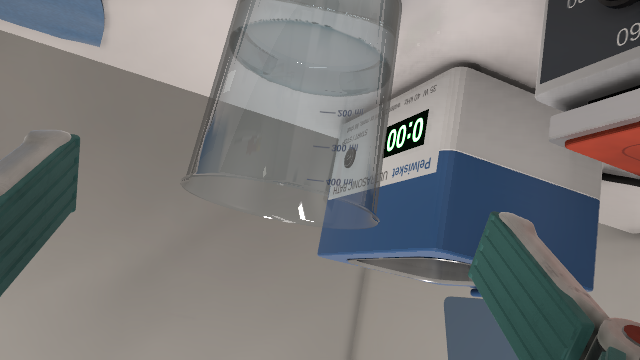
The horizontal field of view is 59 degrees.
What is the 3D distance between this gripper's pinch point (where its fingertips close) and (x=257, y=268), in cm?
94.1

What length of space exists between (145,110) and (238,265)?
33.6cm

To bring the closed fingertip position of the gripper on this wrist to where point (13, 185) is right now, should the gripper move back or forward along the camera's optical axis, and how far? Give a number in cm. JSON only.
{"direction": "back", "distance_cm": 4.2}

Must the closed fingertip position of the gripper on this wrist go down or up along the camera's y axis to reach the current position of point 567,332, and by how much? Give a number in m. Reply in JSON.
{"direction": "down", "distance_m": 0.024}

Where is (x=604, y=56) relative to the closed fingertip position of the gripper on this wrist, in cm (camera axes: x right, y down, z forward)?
(10.1, -5.1, 1.1)

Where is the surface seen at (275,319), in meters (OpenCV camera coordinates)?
(-0.085, 0.268, 1.093)

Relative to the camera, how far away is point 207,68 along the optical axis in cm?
39.9

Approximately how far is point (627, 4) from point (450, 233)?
145 mm

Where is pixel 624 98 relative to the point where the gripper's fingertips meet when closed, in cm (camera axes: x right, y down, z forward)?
(10.6, -3.7, 0.8)

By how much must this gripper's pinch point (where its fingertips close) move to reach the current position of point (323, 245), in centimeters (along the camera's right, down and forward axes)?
(1.2, 3.6, 24.6)

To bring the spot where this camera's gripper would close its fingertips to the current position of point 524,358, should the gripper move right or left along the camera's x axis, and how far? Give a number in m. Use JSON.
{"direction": "right", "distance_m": 0.063}

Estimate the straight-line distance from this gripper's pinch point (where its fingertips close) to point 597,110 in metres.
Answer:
0.109

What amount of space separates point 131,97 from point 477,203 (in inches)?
34.24

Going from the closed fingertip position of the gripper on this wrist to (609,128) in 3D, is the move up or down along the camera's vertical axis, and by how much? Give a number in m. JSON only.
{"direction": "up", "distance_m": 0.029}

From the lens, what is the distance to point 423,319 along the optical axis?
0.954m

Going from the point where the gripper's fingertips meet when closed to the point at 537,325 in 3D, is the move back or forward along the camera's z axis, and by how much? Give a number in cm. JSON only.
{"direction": "back", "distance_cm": 2.6}

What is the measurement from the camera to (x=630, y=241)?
63.7 centimetres

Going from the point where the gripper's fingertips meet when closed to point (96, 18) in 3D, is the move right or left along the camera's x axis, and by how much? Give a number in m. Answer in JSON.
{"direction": "left", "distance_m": 0.128}

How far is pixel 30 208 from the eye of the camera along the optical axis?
13.7 centimetres

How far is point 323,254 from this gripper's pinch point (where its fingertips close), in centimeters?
24.6
